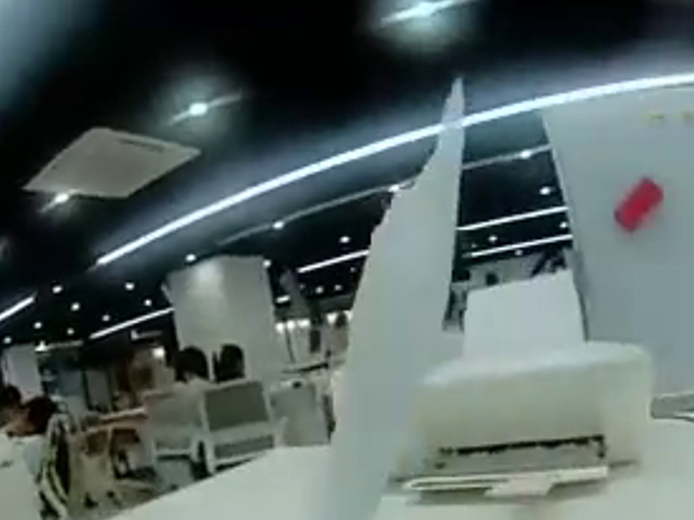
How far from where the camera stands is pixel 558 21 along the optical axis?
280.3 cm

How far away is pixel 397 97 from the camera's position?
3591mm

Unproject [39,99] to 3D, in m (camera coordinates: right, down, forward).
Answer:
(-1.685, -1.017, 2.572)

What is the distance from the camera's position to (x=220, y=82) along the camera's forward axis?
3.023 meters

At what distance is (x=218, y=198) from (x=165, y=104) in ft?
4.883

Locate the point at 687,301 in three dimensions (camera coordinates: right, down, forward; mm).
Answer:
(626, 38, 840)

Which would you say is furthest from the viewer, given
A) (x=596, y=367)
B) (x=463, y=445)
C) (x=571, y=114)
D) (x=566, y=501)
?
(x=571, y=114)

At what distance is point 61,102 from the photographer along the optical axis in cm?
267.1

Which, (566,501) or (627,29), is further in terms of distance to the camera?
(627,29)

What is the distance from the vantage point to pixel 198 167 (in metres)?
3.983

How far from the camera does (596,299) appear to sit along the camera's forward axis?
913 millimetres

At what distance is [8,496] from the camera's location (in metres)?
1.609

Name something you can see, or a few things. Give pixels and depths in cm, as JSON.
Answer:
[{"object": "printer", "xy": [521, 405], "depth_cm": 65.1}]

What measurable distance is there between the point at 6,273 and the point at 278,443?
352.0cm

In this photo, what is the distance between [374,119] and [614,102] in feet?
9.890

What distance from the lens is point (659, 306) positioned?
0.862 m

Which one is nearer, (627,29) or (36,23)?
(36,23)

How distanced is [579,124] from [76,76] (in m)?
2.565
